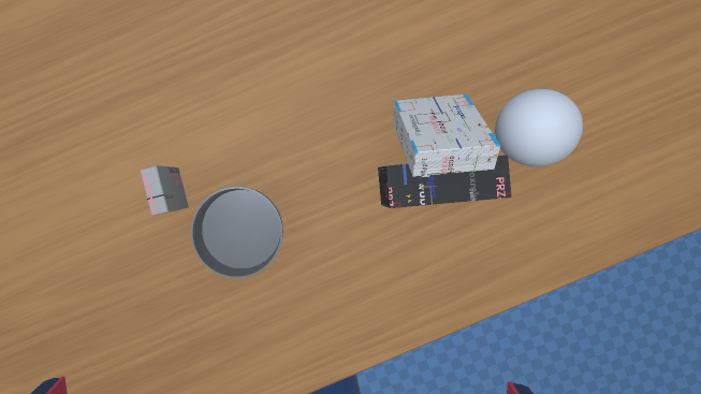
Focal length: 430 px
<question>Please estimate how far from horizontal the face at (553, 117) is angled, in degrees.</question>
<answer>11 degrees</answer>
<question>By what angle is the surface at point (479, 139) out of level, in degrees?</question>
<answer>49 degrees</answer>
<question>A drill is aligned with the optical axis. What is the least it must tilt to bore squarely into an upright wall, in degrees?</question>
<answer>84 degrees</answer>
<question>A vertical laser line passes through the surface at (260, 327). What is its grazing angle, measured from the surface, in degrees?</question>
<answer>90 degrees</answer>
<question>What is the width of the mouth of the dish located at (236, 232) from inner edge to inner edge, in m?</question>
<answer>0.08 m</answer>
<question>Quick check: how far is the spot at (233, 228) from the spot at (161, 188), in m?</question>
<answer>0.08 m</answer>
